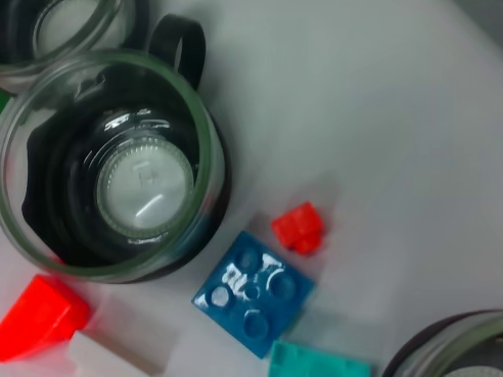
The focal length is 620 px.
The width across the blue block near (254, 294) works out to 3cm.
